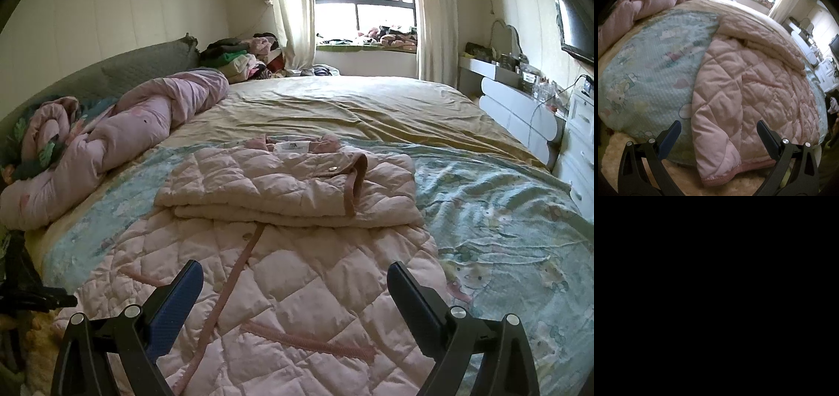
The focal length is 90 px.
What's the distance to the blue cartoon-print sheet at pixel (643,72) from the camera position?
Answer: Roughly 16.3 centimetres
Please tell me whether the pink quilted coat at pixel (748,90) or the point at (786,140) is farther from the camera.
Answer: The pink quilted coat at pixel (748,90)
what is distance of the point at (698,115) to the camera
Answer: Roughly 12.5 centimetres
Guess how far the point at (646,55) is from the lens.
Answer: Roughly 18.6 centimetres
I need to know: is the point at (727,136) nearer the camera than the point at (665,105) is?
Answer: Yes
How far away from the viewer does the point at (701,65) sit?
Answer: Roughly 18.4 centimetres
